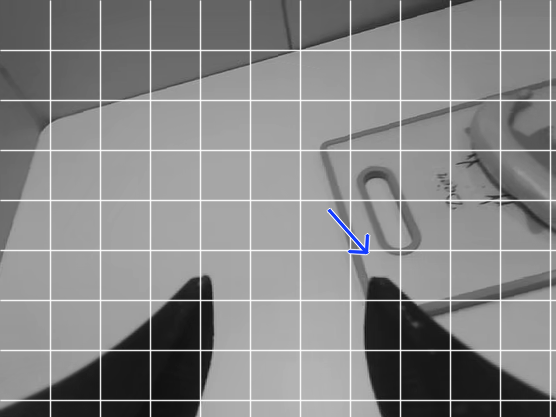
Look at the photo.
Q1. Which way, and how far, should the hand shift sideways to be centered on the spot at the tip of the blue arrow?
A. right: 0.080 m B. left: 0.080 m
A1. A.

